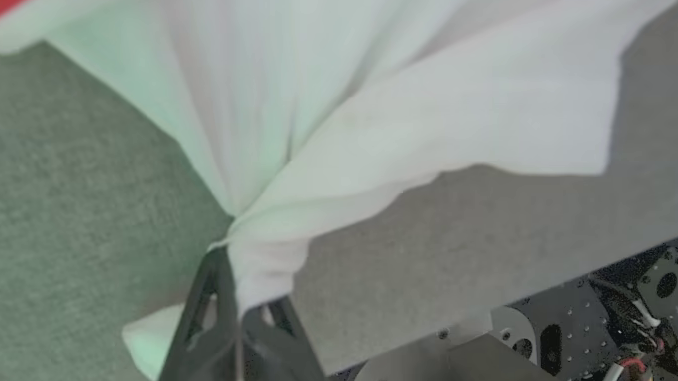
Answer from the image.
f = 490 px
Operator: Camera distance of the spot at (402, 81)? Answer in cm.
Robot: The depth is 9.7 centimeters.
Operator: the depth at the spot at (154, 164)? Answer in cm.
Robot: The depth is 9.2 centimeters.
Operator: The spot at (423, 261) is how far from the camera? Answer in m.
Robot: Roughly 0.130 meters from the viewpoint.
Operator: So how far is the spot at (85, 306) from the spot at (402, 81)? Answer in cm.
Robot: Estimated: 8.1 centimeters.
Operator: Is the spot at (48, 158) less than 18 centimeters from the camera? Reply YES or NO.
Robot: YES
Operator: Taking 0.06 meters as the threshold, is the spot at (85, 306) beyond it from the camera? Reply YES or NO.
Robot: YES
